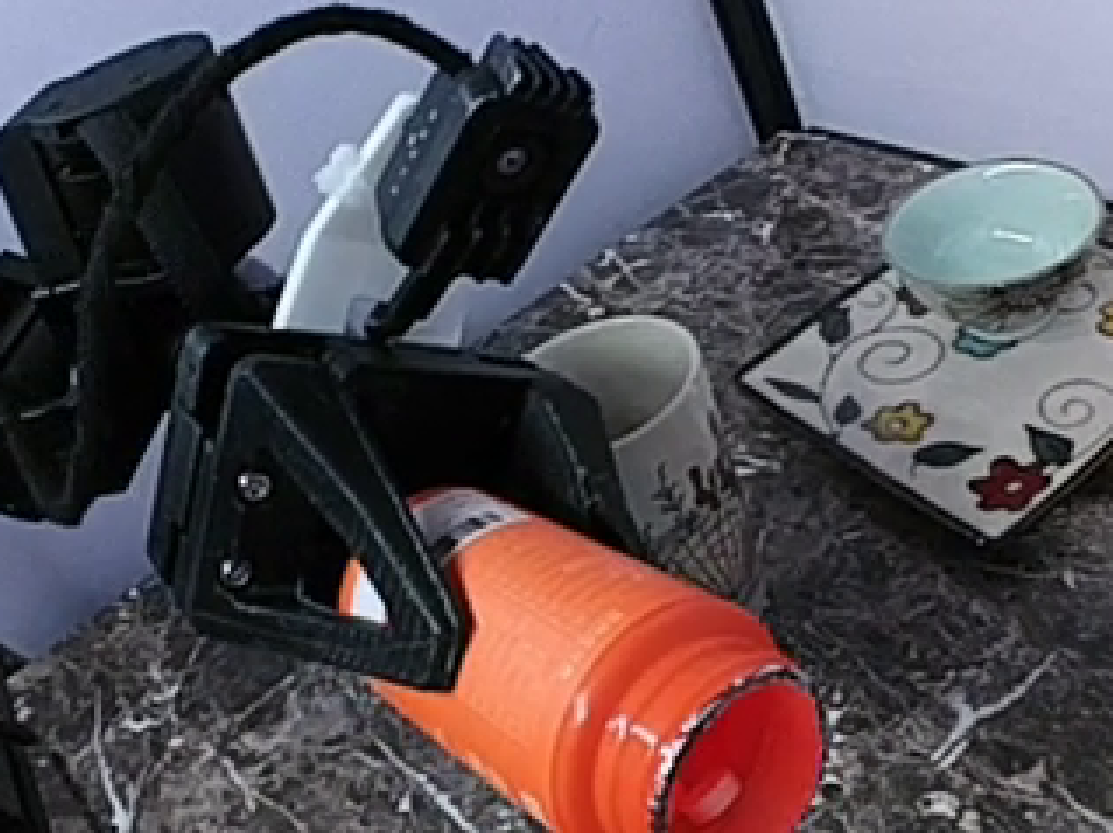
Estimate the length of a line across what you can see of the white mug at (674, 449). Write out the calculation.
Physical size ≈ 13.2 cm
Opposite edges: (597, 323), (755, 583)
Size in the image = √((755 - 597)² + (583 - 323)²) = 304 px
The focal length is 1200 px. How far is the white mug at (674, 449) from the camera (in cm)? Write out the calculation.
Depth = focal length · physical size / size in the image = 1200 · 13.2 / 304 = 52.1 cm
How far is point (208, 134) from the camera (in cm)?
30.8
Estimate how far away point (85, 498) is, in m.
0.35
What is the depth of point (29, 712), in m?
0.68
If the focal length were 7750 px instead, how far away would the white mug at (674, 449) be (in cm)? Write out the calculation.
Depth = focal length · physical size / size in the image = 7750 · 13.2 / 304 = 336.5 cm
